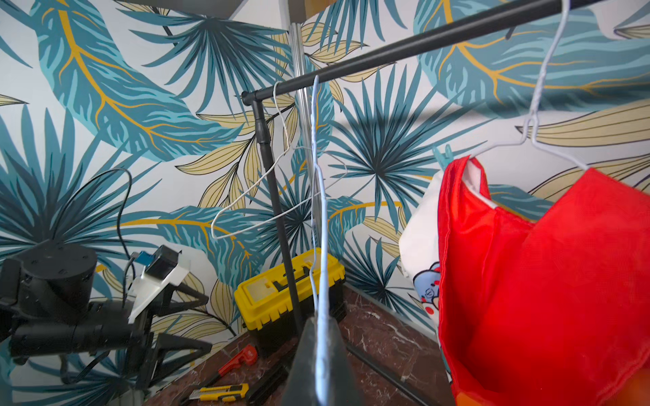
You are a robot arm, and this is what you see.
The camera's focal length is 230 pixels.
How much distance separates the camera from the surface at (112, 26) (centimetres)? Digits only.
52.2
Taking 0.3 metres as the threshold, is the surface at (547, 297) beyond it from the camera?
No
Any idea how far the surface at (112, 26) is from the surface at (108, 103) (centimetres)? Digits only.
16.1
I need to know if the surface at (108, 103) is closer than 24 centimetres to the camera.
No
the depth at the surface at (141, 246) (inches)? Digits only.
24.7
